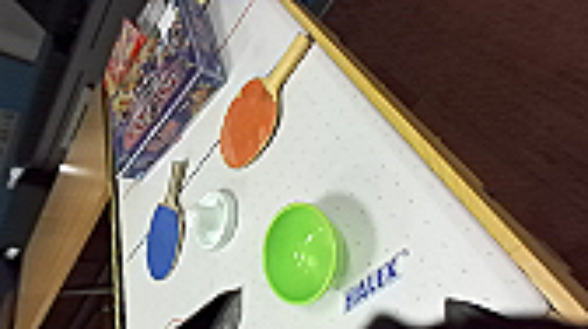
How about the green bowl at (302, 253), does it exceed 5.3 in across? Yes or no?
no

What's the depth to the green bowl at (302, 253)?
39.6 cm from the camera.

